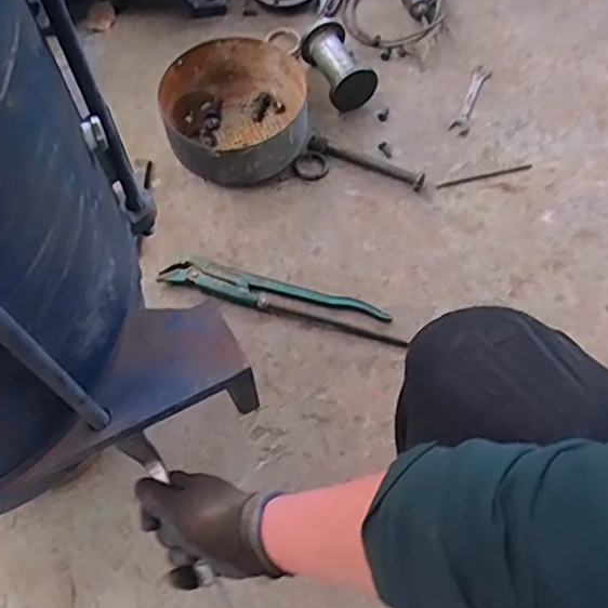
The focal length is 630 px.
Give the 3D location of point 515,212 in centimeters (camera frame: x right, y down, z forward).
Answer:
(35.1, -15.2, 106.8)

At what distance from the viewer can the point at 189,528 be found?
1.745 ft

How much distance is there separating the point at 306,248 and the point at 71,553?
579mm

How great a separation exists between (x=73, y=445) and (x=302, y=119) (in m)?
0.75

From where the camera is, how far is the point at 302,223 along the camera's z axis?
1080 mm

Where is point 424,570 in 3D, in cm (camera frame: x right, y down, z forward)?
(7.5, 16.7, 39.8)

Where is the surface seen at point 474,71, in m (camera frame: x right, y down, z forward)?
(0.315, -0.430, 1.192)

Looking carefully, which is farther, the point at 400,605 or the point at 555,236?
the point at 555,236

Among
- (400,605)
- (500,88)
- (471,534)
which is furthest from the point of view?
(500,88)

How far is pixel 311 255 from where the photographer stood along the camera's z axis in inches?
41.61

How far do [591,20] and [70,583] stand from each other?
1.35m

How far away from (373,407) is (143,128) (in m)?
0.68

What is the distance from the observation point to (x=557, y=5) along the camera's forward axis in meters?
1.28

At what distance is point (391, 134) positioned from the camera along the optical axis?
1.12 meters

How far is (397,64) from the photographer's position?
47.90 inches

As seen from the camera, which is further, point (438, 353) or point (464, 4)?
point (464, 4)

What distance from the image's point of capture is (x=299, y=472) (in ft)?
2.88

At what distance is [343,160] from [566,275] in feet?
1.37

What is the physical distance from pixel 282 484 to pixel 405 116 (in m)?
0.67

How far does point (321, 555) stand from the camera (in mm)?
511

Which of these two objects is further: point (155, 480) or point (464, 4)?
point (464, 4)

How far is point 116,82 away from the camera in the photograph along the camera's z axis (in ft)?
4.13

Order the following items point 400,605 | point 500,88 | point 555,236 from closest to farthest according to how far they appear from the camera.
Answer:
point 400,605
point 555,236
point 500,88
